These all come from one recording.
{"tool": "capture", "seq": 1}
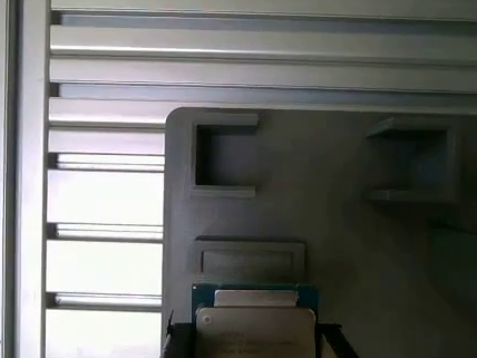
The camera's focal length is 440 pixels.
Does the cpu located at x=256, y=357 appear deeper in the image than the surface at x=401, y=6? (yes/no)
No

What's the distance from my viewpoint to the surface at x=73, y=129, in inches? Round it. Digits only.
10

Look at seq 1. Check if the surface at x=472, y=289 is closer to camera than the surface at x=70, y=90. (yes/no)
Yes

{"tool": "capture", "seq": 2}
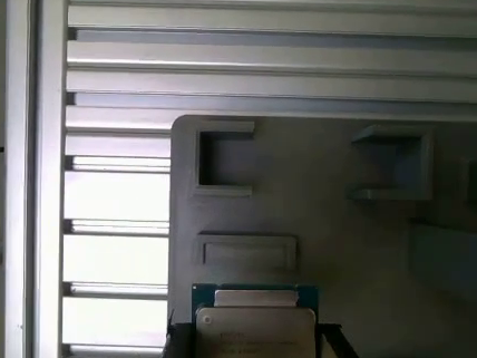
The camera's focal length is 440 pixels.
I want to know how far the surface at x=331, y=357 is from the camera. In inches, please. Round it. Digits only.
5

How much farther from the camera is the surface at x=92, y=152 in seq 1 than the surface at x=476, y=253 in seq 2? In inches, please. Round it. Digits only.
2

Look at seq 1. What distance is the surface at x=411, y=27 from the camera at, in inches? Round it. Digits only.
10

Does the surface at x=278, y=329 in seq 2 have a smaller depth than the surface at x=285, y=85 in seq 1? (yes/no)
Yes

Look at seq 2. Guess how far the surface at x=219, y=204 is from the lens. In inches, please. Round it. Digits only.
10

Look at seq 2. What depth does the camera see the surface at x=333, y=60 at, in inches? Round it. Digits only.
11

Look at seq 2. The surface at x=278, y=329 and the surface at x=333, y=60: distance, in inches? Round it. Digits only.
7

